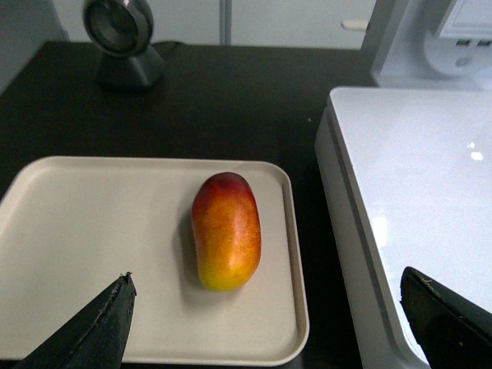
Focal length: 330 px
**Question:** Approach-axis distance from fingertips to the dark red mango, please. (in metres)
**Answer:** Depth-wise, along the approach, the dark red mango lies in front of the fingers by 0.144 m.

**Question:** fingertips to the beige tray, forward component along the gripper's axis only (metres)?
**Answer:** To be level with the beige tray, the gripper must still advance 0.186 m.

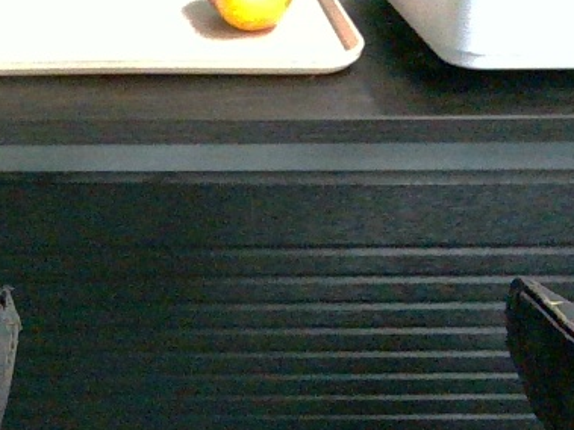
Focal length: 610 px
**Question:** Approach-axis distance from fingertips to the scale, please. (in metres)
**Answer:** Depth-wise, along the approach, the scale lies in front of the fingers by 0.237 m.

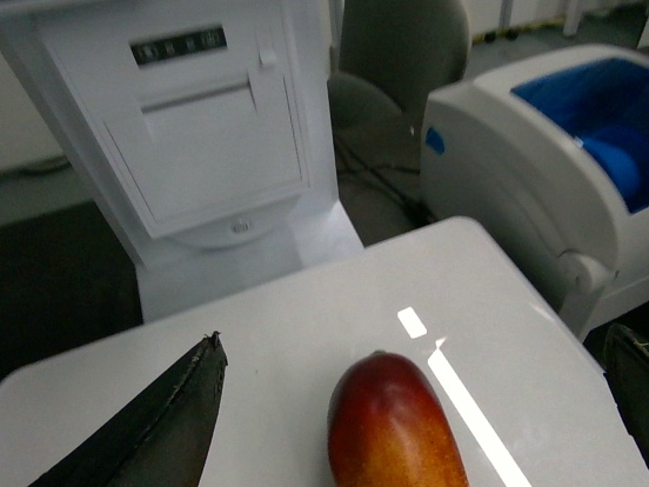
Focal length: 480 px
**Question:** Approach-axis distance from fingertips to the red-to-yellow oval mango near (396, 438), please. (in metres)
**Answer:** Depth-wise, along the approach, the red-to-yellow oval mango near (396, 438) lies in front of the fingers by 0.057 m.

